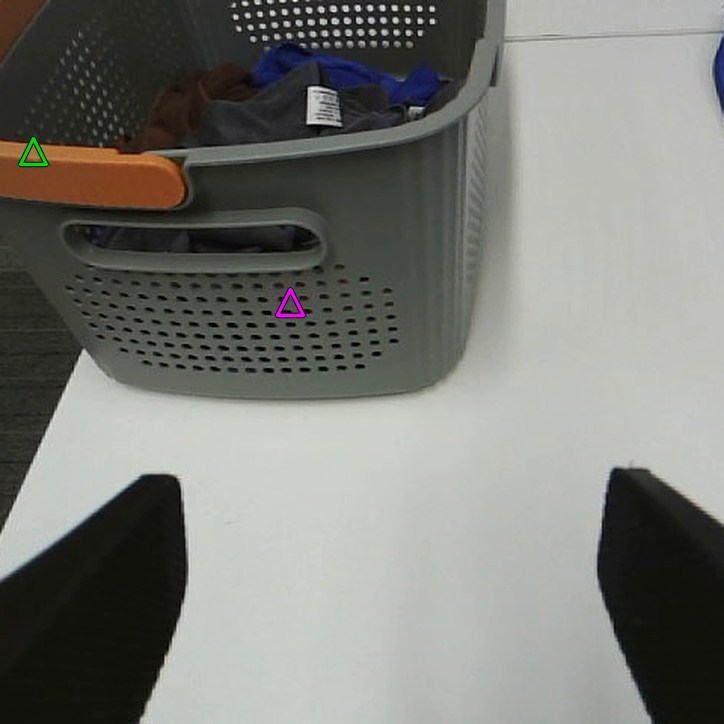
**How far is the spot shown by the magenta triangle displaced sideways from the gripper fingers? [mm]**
46 mm to the left

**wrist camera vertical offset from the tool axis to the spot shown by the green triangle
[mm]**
32 mm up

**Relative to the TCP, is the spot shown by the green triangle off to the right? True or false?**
false

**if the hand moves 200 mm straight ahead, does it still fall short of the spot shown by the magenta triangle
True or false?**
true

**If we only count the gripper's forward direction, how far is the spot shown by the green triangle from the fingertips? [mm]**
approximately 209 mm

